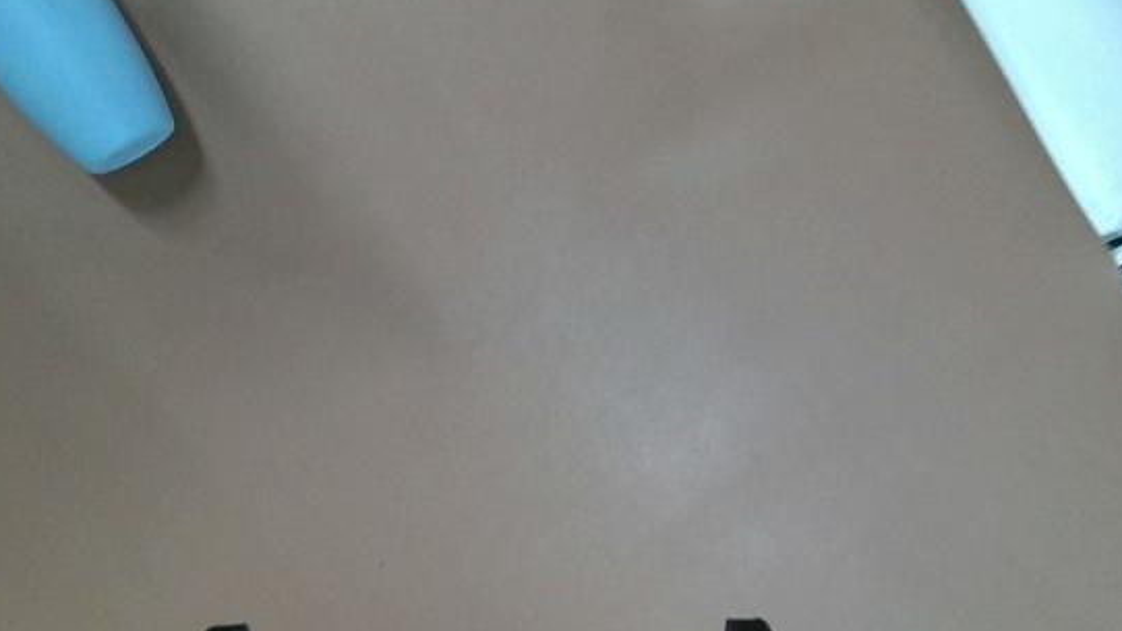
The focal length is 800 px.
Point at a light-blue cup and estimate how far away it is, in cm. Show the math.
Pixel: (25, 3)
Opposite edges: (5, 91), (113, 4)
Size in the image = √((113 - 5)² + (91 - 4)²) = 139 px
True size ≈ 7.0 cm
Distance = focal length × true size / size in the image = 800 × 7.0 / 139 = 40.3 cm
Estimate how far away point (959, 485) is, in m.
0.552
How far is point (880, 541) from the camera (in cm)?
55.1
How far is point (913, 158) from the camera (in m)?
0.518
